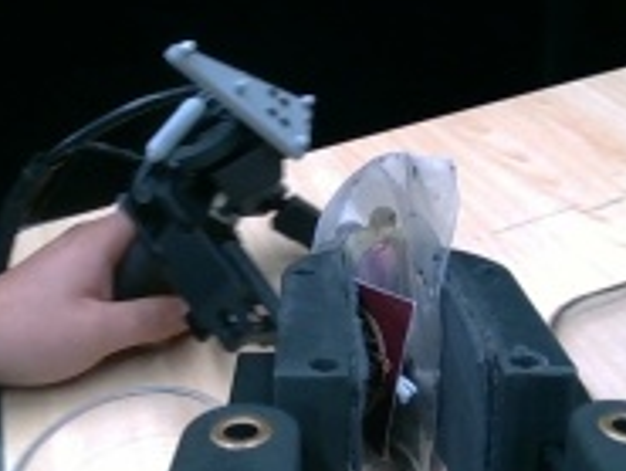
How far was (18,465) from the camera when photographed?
33.2 cm

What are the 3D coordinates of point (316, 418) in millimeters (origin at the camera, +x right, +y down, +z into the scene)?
(0, 19, 75)

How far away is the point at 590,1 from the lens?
1346 millimetres

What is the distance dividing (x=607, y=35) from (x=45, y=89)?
1.04 metres

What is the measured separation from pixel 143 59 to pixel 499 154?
601mm

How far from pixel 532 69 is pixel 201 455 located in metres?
1.40

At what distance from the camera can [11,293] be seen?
1.147 feet

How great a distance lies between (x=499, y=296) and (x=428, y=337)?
0.45 inches

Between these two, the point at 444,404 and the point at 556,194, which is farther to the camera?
the point at 556,194

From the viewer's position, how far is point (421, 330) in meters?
0.10

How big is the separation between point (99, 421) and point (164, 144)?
13.5cm

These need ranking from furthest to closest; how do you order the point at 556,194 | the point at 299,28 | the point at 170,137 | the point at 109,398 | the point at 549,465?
the point at 299,28 → the point at 556,194 → the point at 109,398 → the point at 170,137 → the point at 549,465

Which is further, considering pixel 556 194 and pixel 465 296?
pixel 556 194

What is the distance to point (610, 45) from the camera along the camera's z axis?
56.38 inches

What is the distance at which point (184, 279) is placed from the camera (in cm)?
33.0

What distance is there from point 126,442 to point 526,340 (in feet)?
0.96

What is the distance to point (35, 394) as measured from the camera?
366 mm

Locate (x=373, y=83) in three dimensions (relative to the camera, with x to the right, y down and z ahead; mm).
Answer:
(99, -244, 1188)

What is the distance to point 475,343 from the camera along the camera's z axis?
3.21 inches

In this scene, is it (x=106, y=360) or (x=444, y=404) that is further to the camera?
(x=106, y=360)

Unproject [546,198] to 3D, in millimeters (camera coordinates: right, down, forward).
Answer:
(149, -24, 466)

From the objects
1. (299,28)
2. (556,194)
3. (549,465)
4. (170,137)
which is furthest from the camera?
(299,28)

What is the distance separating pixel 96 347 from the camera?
352 millimetres
